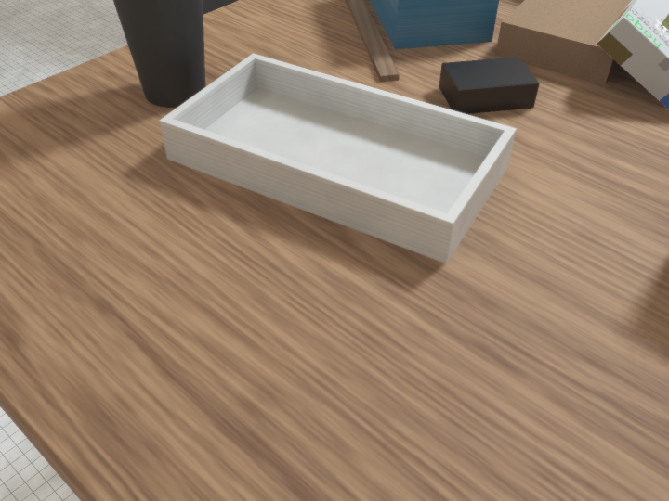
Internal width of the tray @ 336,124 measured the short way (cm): 9.8 centimetres
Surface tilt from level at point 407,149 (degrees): 0°
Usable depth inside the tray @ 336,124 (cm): 2.6 centimetres
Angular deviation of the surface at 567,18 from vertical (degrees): 90°
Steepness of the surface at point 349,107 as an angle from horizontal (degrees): 90°
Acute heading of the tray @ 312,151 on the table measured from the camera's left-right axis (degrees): 30°
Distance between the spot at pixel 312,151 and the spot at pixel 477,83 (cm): 14.0 centimetres
